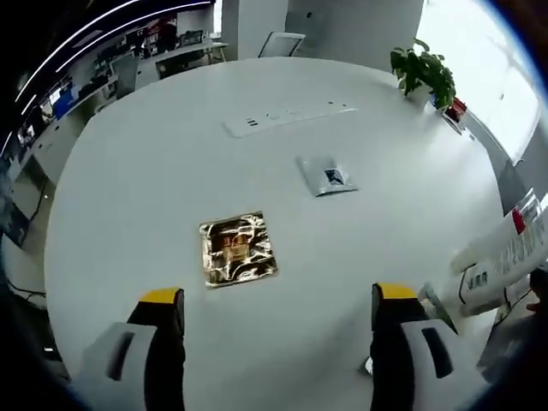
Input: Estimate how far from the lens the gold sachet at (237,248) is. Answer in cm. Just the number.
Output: 15.8
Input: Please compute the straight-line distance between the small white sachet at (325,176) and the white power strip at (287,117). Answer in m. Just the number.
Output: 0.146
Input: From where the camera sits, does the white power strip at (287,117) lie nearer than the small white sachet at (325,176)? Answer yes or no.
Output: no
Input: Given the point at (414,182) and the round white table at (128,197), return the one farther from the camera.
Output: point at (414,182)
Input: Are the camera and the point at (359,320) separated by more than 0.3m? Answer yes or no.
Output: no
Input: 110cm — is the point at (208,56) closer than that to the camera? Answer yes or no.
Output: no
